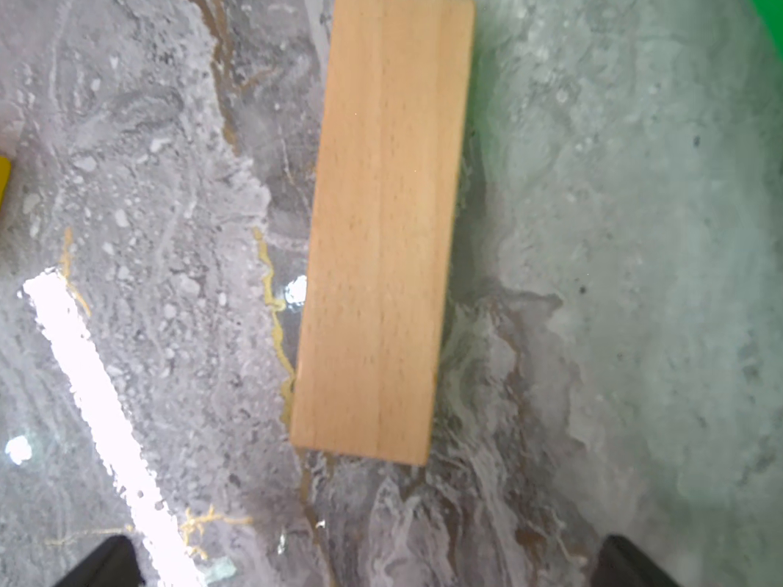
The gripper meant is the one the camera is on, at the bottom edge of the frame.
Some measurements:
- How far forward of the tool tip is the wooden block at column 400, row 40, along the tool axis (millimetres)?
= 48
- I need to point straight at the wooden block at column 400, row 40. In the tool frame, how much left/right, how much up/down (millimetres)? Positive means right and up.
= [7, 84]
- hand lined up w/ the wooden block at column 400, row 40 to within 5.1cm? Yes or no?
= No
